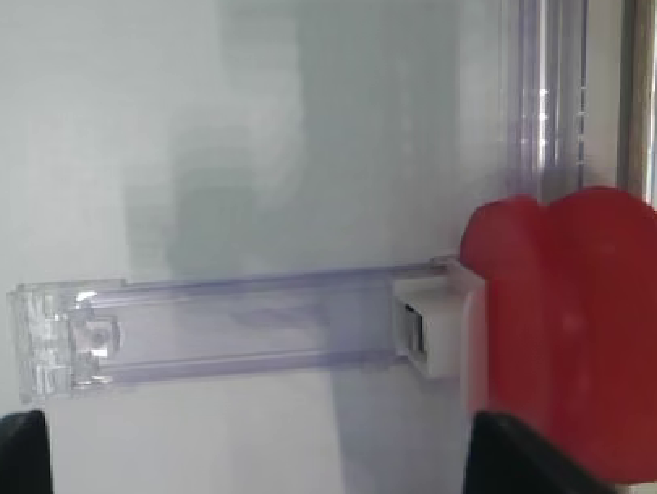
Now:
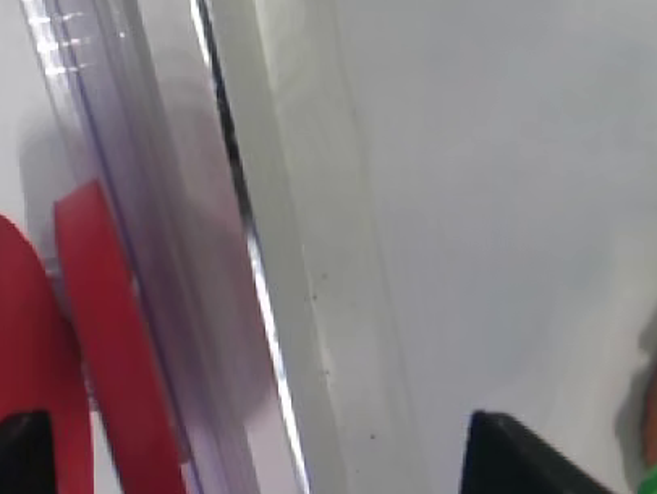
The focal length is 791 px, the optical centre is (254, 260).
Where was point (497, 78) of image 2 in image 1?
out of view
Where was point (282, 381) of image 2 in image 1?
hidden
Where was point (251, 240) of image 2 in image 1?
hidden
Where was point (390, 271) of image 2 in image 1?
out of view
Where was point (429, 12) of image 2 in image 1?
out of view
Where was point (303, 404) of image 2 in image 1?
hidden
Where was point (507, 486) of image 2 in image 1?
on the gripper
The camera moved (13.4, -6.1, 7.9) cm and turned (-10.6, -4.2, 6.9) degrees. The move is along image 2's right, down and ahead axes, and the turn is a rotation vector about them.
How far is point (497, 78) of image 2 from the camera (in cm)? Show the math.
Same point in image 1: out of view, so can't triangulate
Depth by eye ≈ 16.4 cm
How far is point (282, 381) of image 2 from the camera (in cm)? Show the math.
Same point in image 1: hidden, so can't triangulate
Depth by eye ≈ 19.1 cm
